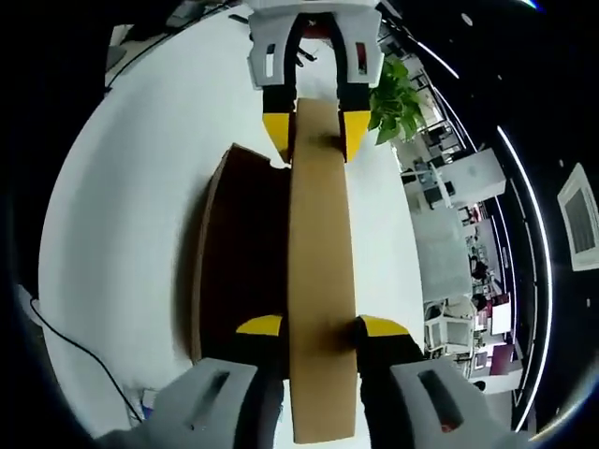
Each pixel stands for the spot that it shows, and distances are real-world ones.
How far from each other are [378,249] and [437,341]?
209.4 cm

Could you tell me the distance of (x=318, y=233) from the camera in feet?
0.388

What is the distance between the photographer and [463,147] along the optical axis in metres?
3.790

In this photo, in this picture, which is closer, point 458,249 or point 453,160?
point 458,249

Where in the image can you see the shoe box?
(243,253)

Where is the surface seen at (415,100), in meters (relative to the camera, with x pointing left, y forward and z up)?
(-0.311, 0.450, 0.393)

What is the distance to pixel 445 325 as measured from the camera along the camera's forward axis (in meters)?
1.619

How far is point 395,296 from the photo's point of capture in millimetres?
584

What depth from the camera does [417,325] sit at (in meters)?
0.677

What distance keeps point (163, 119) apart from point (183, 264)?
260 millimetres

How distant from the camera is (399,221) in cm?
76.1

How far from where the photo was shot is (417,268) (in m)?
0.798

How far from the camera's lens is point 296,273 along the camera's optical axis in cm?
10.8

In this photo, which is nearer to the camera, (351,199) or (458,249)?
(351,199)

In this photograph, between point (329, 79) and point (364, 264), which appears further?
point (329, 79)

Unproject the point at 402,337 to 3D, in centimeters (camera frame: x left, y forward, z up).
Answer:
(-4.1, 7.4, -5.0)

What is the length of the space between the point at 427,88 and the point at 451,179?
2803 mm

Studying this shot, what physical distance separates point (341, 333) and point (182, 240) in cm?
24.4
